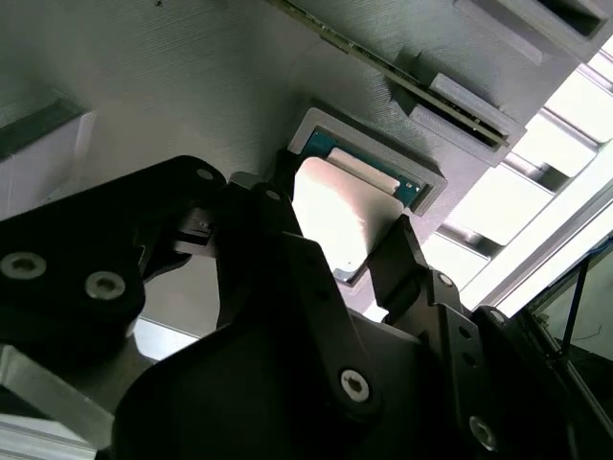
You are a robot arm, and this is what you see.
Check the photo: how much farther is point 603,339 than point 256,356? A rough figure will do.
Approximately 1155mm
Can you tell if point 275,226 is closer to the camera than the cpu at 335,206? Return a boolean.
True
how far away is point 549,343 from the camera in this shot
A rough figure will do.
Approximately 1010mm
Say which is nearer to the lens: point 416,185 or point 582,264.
Point 416,185
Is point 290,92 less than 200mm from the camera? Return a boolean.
True
